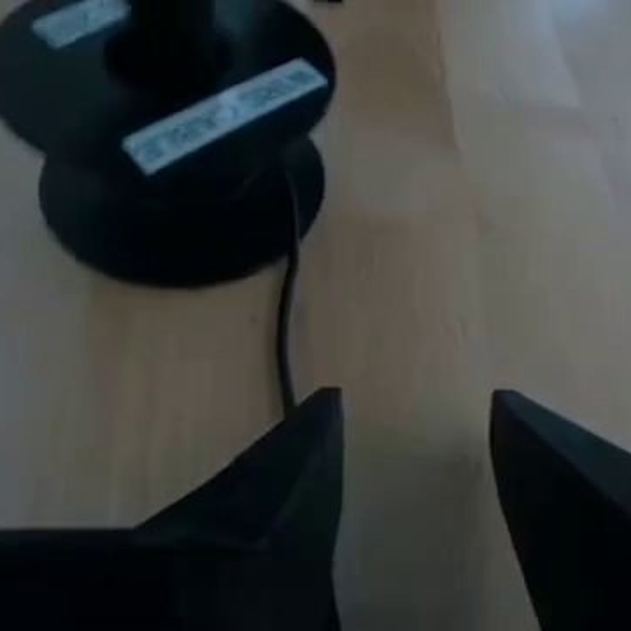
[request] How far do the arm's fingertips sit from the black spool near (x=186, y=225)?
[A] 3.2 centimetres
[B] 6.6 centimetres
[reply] [B]
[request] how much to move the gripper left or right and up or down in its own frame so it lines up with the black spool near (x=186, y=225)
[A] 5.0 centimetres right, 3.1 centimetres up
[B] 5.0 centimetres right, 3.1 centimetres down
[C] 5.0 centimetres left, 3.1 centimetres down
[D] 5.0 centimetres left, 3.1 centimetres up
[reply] [D]
